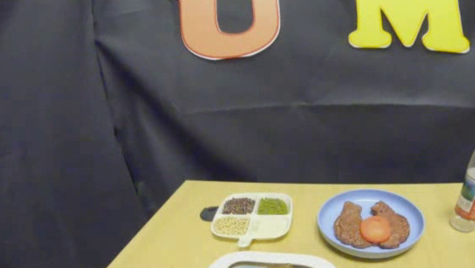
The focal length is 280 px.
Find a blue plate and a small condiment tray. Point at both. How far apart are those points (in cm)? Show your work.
Blue plate: at (364, 196), depth ≈ 56.7 cm
Small condiment tray: at (266, 224), depth ≈ 52.6 cm
Difference across the image ≈ 22.0 cm
Depth difference = 56.7 - 52.6 = 4.1 cm
Straight-line distance = √(difference across the image² + depth difference²) = √(22.0² + 4.1²) = 22.4 cm
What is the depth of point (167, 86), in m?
0.716
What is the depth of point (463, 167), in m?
0.688
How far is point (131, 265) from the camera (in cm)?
43.3
